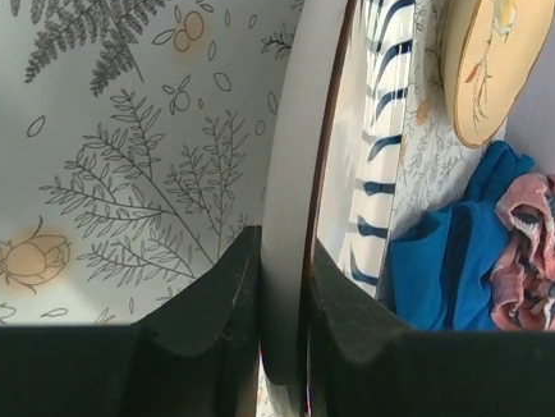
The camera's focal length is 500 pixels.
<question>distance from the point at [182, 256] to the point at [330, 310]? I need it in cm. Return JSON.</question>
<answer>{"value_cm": 11.6}</answer>
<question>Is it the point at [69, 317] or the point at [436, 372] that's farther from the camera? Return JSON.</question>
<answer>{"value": "point at [69, 317]"}</answer>
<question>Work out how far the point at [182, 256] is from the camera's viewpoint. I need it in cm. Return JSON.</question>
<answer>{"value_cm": 19.4}</answer>
